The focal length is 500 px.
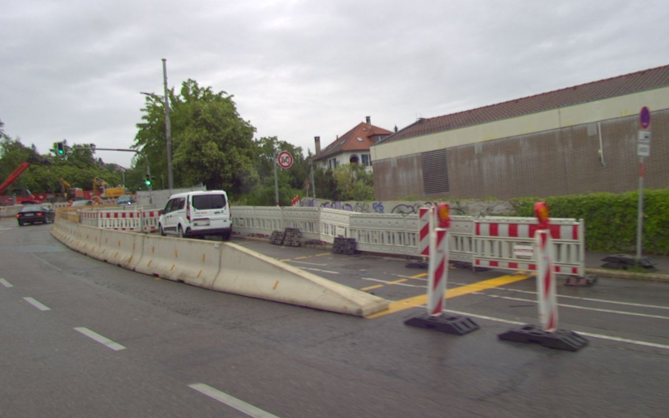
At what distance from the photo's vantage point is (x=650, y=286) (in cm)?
833

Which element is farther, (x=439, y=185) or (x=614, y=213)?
(x=439, y=185)

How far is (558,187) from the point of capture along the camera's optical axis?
68.1 ft

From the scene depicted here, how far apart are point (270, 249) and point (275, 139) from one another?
56.7 m

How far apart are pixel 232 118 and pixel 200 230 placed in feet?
61.6

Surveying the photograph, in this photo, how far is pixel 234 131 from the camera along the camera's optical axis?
3285 cm

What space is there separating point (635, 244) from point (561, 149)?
10.8m

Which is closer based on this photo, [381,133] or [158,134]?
[158,134]

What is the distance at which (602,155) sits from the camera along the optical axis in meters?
19.4

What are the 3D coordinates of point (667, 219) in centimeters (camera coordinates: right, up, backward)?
(691, -21, -1020)

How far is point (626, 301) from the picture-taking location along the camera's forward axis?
10711 millimetres

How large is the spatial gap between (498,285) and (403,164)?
1760 centimetres

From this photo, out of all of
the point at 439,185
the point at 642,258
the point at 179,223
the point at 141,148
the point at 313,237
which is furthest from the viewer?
the point at 141,148

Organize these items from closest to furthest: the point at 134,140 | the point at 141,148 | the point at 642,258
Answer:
the point at 642,258 → the point at 134,140 → the point at 141,148

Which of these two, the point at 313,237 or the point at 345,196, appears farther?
the point at 345,196

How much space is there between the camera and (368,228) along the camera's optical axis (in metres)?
13.1

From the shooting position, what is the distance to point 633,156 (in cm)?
1869

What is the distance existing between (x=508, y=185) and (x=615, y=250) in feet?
37.7

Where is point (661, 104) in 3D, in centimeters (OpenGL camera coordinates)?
(1199, 371, -1796)

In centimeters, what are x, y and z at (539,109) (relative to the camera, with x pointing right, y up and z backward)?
(950, 448, -2280)

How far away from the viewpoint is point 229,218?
60.3ft

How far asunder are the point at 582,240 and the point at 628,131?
12.7 meters

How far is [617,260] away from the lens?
8985 millimetres
